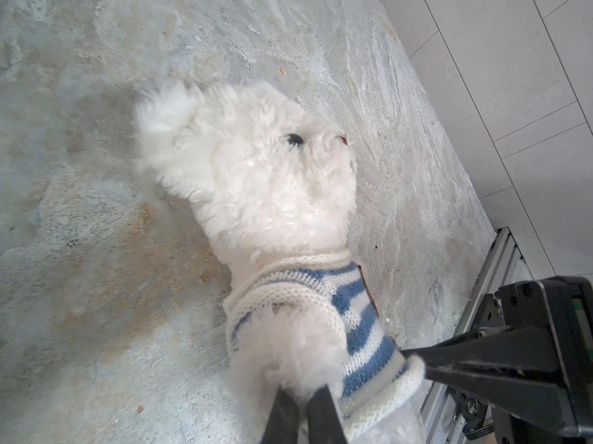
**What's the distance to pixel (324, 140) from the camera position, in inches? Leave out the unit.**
5.9

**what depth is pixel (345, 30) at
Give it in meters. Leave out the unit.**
0.404

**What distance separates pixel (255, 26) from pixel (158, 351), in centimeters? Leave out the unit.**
32.8

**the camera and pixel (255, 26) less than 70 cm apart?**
yes

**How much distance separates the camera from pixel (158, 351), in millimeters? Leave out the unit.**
169

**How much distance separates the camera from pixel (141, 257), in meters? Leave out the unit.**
0.180

